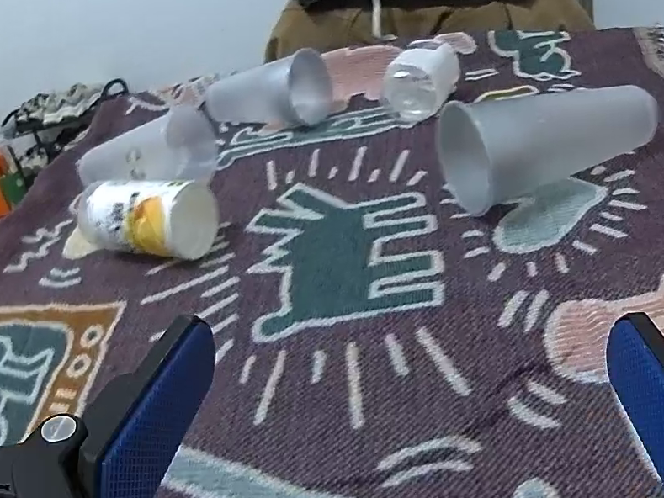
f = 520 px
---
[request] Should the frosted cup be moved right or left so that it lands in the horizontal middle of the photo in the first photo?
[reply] left
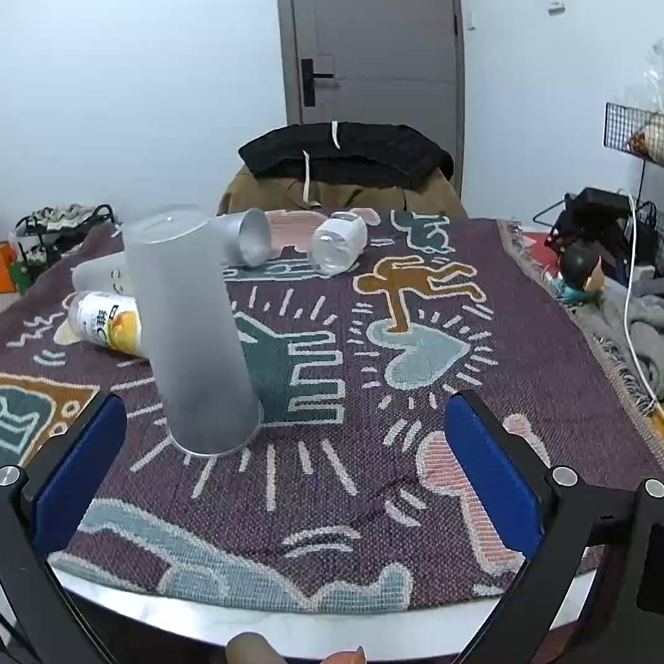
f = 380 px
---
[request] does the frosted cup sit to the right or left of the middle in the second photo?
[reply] left
